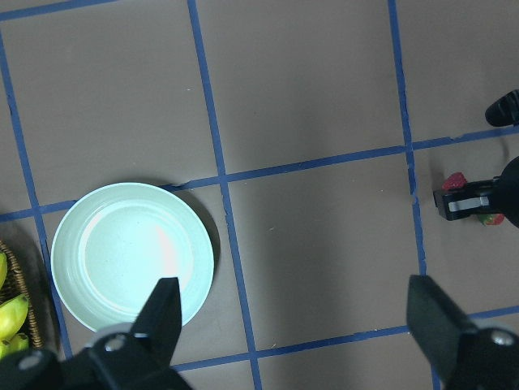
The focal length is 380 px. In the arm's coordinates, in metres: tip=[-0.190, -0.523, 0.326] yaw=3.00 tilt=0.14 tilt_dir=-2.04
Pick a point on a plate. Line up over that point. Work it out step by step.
Plate: pixel (128, 236)
Spot straight below the gripper: (270, 205)
Offset right in the image ~ -0.173 m
Offset up in the image ~ -0.034 m
Image right, in the arm's axes = (cos(yaw), sin(yaw)) = (cos(3.00), sin(3.00)) = (-0.990, 0.141)
Image up, in the arm's axes = (-sin(yaw), cos(yaw)) = (-0.141, -0.990)
Move = offset right * image right + offset up * image up = -0.173 * (-0.990, 0.141) + (-0.034) * (-0.141, -0.990) = (0.176, 0.009) m
New position = tip + move = (-0.190, -0.523) + (0.176, 0.009) = (-0.014, -0.514) m
Distance to move = sqrt(0.176**2 + 0.009**2) = 0.176 m
Lined up to begin with (within 0.02 m)? 0.176 >= 0.02, so no
